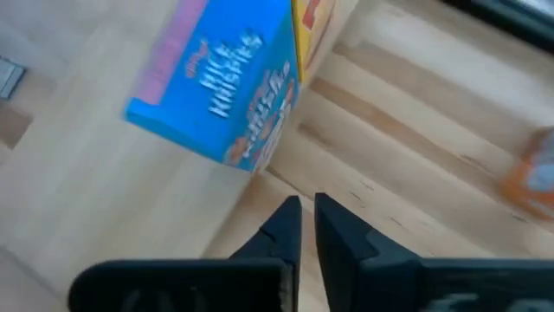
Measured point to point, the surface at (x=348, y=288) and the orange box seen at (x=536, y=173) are 24.1 cm apart.
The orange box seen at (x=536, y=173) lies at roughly 22.0 cm from the camera.
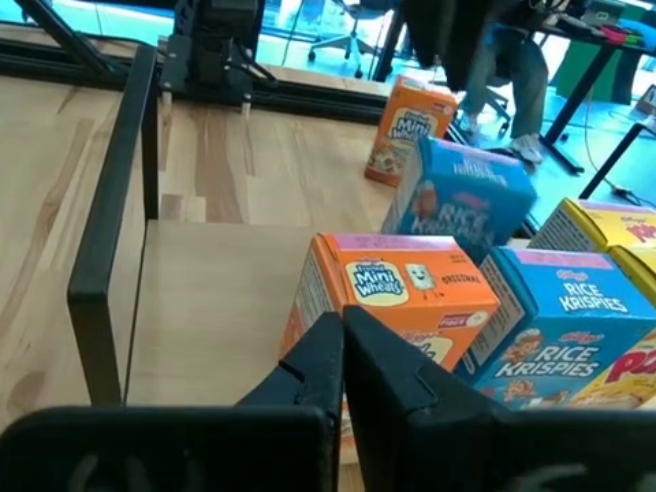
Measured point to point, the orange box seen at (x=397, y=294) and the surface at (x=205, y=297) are 17.4 cm apart.
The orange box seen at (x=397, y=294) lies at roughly 17.6 cm from the camera.
